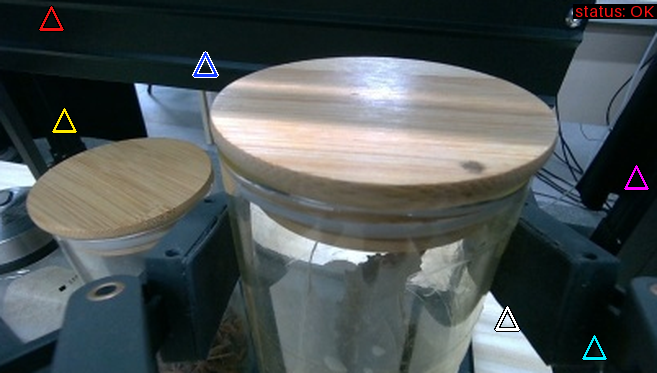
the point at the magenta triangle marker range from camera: 1.037m.
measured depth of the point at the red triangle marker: 0.219m.
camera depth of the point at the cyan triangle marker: 0.071m.
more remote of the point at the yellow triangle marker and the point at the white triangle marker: The point at the yellow triangle marker.
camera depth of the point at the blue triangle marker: 0.213m.
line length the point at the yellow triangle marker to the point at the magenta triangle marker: 1.923m.
